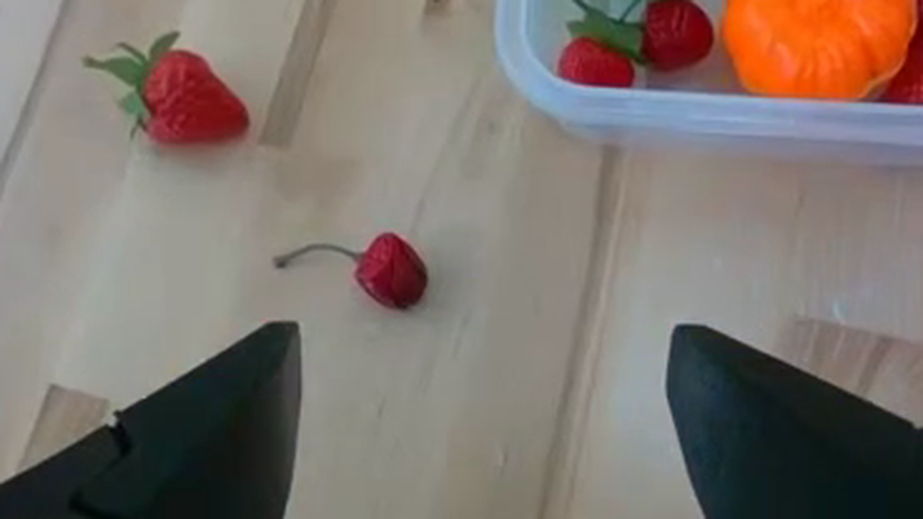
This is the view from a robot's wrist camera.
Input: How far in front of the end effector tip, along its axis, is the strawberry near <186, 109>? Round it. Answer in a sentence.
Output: For the fingertips to be even with the strawberry near <186, 109>, the arm must advance 7 inches.
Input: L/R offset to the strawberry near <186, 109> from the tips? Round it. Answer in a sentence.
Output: The side offset from the fingertips to the strawberry near <186, 109> works out to 3 inches left.
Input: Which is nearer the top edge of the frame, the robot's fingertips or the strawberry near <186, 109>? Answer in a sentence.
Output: The strawberry near <186, 109> is nearer the top of the frame than the robot's fingertips.
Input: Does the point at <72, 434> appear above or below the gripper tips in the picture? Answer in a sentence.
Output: In the picture, the point at <72, 434> is below the gripper tips.
